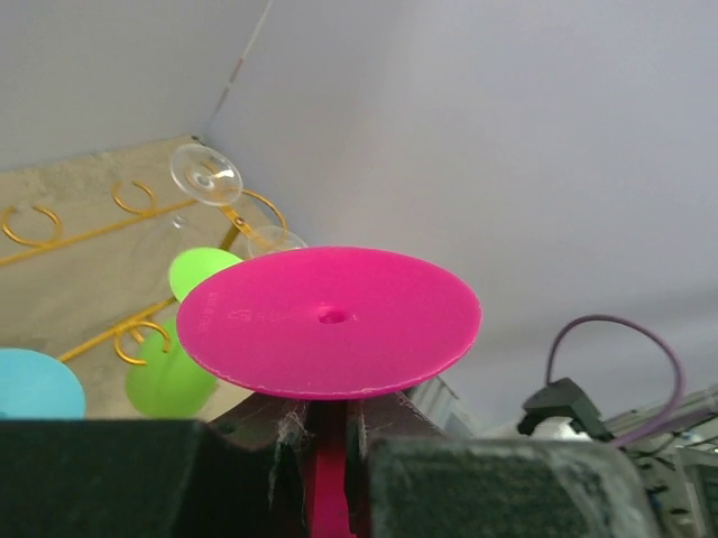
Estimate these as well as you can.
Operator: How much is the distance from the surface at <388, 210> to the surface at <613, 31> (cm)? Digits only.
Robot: 45.0
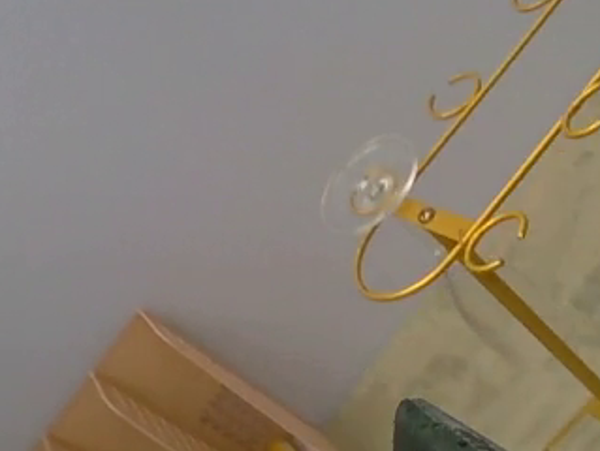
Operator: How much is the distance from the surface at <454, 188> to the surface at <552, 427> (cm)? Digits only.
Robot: 30.9
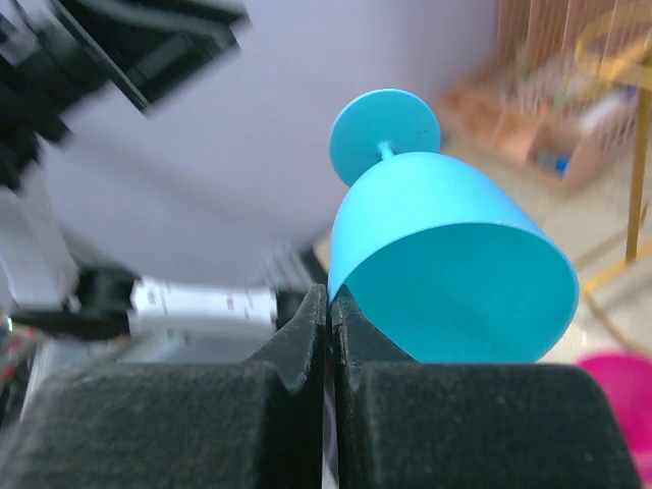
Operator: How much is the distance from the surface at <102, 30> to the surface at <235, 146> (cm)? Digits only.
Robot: 47.3
